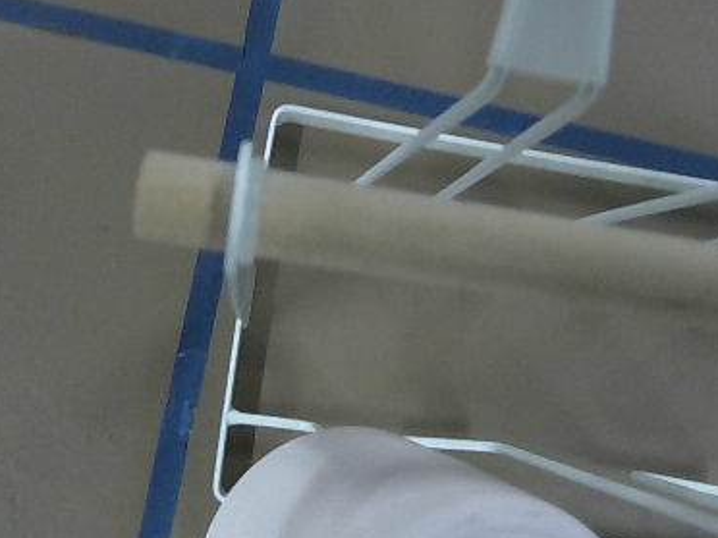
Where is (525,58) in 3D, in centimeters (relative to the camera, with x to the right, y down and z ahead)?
(2.8, -3.6, 15.3)

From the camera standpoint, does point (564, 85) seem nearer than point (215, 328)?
No

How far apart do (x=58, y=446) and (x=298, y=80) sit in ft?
0.482

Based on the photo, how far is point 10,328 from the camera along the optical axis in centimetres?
29.2

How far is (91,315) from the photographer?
0.295 metres

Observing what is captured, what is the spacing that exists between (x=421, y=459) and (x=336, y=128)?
0.498 ft

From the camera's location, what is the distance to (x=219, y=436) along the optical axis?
0.294m

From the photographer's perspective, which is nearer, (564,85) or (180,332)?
(180,332)

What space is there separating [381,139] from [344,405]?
0.305 ft

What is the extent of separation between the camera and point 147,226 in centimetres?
13.0

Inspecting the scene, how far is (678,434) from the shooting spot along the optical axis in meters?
0.310

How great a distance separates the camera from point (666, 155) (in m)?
0.323

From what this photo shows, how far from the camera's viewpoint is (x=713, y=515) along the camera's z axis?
30.7 centimetres

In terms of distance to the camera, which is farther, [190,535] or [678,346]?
[678,346]

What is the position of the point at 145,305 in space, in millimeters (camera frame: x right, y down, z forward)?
(-71, 12, 297)

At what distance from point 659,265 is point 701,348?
0.653ft

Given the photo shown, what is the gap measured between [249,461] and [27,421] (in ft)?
0.239

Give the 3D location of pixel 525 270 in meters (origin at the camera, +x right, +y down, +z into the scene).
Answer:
(0.025, 0.000, 0.132)

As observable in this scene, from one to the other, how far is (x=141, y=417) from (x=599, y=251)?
19.9 cm

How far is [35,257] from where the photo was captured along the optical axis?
0.296m

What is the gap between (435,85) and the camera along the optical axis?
1.042ft
